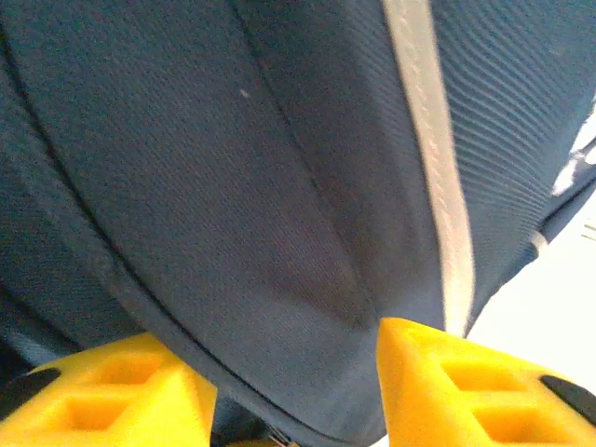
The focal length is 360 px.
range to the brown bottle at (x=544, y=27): not in this picture
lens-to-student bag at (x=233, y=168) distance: 6.9 cm
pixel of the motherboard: not in frame
